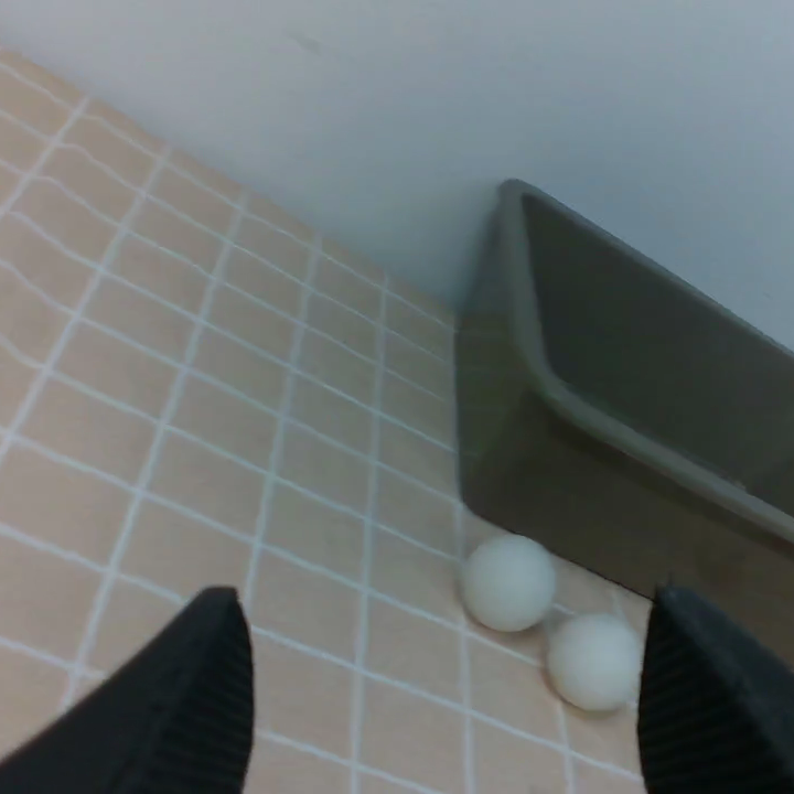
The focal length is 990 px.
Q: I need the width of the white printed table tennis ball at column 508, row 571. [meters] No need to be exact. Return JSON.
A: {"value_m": 0.04}
